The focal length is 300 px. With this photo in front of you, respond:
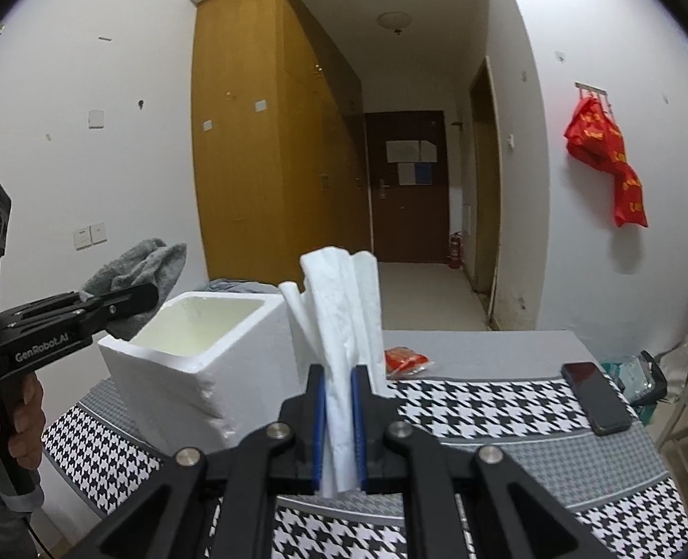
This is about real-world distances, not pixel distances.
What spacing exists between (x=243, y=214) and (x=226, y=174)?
0.824 feet

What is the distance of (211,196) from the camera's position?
1541 mm

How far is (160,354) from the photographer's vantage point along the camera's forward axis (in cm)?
22.0

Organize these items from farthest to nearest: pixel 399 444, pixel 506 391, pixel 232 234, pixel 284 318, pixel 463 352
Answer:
pixel 232 234
pixel 463 352
pixel 506 391
pixel 284 318
pixel 399 444

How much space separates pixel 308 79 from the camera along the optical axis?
1.66 meters

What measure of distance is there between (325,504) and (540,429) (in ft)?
0.92

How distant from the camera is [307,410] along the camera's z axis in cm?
8.5

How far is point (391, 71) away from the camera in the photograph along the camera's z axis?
311.7 cm

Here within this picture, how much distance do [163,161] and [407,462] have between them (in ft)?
5.58

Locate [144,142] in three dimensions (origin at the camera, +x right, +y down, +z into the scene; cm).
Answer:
(-99.3, -70.7, 111.9)

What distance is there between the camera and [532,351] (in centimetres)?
45.0

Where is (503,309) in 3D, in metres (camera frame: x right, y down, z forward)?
(1.090, 0.192, 1.799)

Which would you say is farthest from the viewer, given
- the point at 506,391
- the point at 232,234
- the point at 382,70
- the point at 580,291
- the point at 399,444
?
the point at 382,70

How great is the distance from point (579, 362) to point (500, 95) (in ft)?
6.01

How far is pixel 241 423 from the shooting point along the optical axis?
0.24 m

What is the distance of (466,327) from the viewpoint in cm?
210.0

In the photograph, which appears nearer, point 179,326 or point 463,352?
point 179,326

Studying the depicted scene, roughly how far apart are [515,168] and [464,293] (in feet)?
5.06

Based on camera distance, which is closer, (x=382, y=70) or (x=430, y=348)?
(x=430, y=348)

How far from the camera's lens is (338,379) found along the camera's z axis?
0.11 m

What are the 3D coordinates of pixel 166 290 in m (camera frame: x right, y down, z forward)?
(-0.127, 0.007, 0.184)

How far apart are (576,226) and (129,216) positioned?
6.782 feet

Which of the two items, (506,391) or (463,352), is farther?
(463,352)
